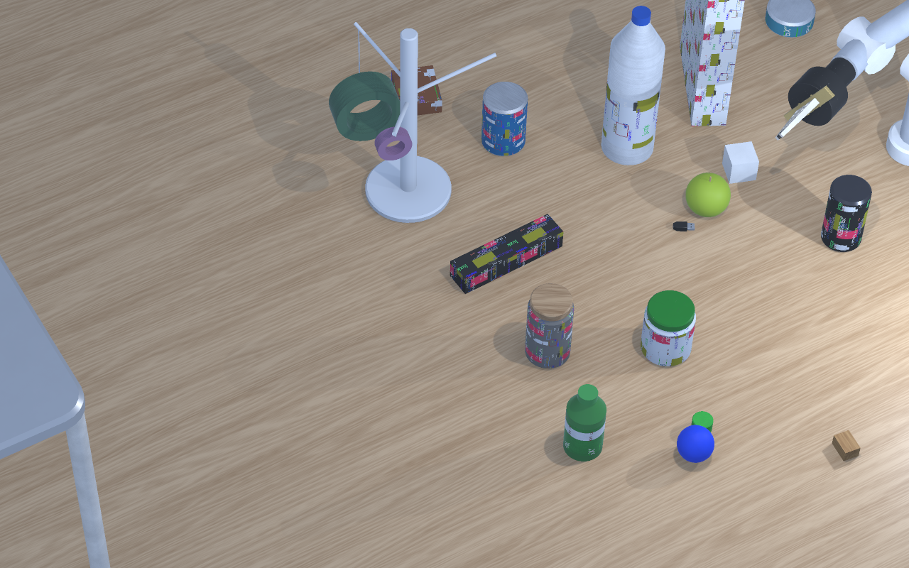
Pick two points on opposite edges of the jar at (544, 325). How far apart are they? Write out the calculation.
Real size: about 6.9 cm
Edge pixels: (526, 324), (571, 327)
Size in pixels = sqrt((571 - 526)^2 + (327 - 324)^2) = 45 px
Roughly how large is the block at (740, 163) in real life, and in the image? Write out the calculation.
Real size: about 6.2 cm
Edge pixels: (738, 143), (743, 181)
Size in pixels = sqrt((743 - 738)^2 + (181 - 143)^2) = 38 px
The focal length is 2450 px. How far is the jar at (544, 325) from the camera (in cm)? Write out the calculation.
Depth = focal length * real size / size in pixels = 2450 * 6.9 / 45 = 375.7 cm
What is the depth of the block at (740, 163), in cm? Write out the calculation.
Depth = focal length * real size / size in pixels = 2450 * 6.2 / 38 = 399.7 cm
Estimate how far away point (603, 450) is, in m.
3.71
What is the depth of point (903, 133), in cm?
406.8
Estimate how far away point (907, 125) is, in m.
4.05
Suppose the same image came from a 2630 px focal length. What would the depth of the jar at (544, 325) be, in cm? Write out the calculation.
Depth = focal length * real size / size in pixels = 2630 * 6.9 / 45 = 403.3 cm
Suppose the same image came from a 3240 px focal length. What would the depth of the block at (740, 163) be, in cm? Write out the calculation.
Depth = focal length * real size / size in pixels = 3240 * 6.2 / 38 = 528.6 cm
